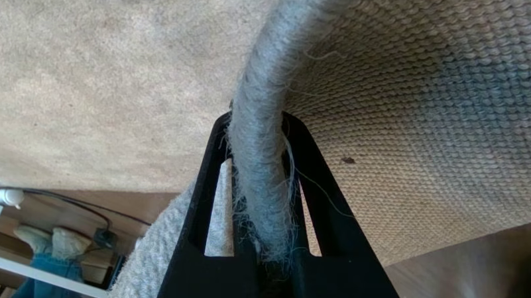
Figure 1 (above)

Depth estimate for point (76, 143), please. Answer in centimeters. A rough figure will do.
53 cm.

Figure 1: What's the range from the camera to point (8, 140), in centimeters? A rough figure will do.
59 cm.

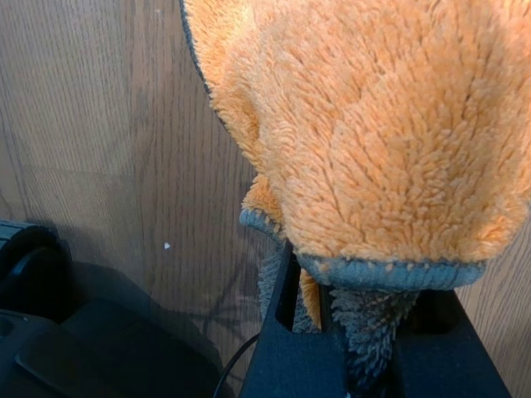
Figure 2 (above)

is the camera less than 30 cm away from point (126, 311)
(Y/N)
N.

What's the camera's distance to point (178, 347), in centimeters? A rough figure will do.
54 cm.

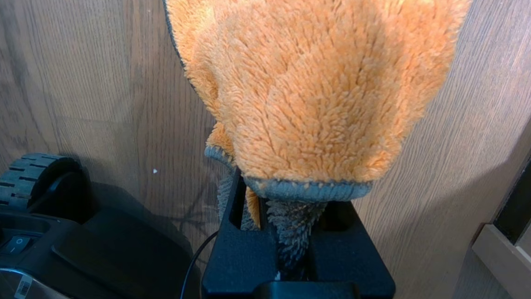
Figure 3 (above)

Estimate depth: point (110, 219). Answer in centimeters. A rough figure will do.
46 cm.

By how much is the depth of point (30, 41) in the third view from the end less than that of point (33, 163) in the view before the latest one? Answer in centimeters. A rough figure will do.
16 cm.

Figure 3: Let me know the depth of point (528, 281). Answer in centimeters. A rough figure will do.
44 cm.

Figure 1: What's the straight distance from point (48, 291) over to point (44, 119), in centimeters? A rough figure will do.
107 cm.

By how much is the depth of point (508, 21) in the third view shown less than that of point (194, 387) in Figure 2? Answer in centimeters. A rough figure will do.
12 cm.

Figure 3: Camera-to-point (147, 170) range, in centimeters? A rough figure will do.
49 cm.

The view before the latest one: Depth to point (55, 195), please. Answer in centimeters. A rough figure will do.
51 cm.

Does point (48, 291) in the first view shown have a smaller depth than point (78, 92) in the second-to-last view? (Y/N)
N.

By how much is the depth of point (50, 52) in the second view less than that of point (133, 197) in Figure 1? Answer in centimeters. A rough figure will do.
29 cm.

